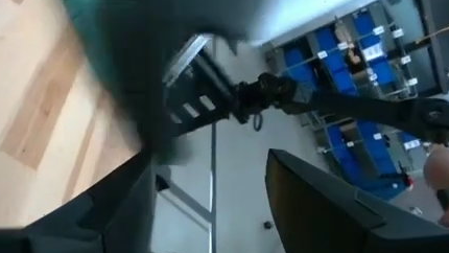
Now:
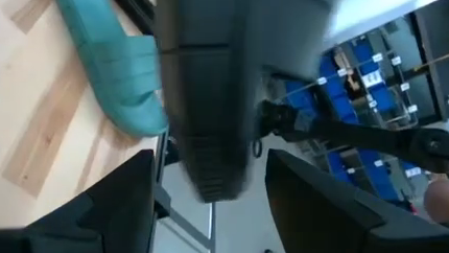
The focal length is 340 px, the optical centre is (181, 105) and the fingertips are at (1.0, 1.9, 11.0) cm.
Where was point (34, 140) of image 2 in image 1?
[32, 113]
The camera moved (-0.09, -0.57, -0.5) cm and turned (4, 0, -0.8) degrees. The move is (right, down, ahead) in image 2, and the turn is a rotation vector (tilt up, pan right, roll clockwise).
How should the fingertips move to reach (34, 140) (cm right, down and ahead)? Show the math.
Match in image 1: (32, 113)
Lens distortion: small
Without the rotation = (32, 113) rotated by (-4, 0, 0.8) degrees = (31, 135)
Shift in y = 135 − 140 = -5 px, too small to triangulate
Depth ≈ 32.6 cm
Right of the camera = (x − centre x) × depth ÷ focal length = (34 − 181) × 32.6 ÷ 340 = -14.1 cm
Down from the camera = (y − centre y) × depth ÷ focal length = (140 − 105) × 32.6 ÷ 340 = 3.4 cm
Offset = (right, down, depth) − fingertips = (-14.1, 3.4, 32.6) − (1.0, 1.9, 11.0) = (-15.1, 1.5, 21.6) cm
Between the fingers? no
